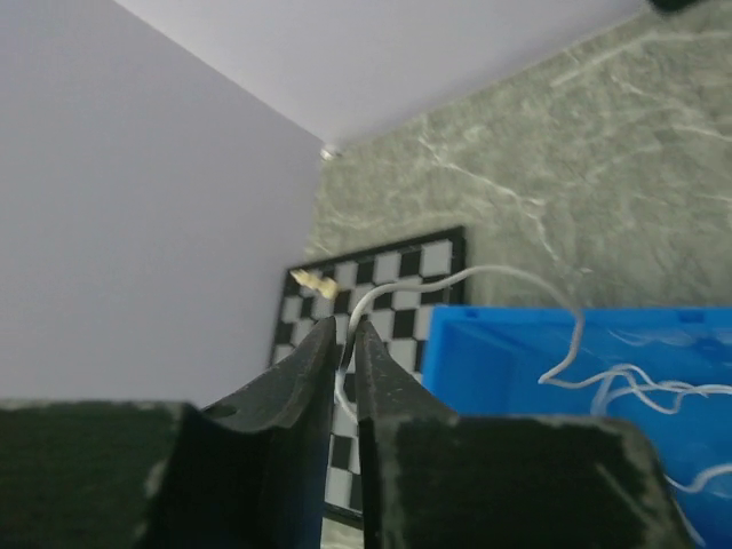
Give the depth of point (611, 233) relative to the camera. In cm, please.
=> 38.7 centimeters
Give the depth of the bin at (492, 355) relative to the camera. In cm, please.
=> 38.9 centimeters
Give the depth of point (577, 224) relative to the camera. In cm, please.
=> 41.1 centimeters
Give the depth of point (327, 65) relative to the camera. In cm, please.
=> 60.3 centimeters
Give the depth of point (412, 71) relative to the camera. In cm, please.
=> 59.4 centimeters
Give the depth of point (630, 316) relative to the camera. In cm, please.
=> 25.5 centimeters
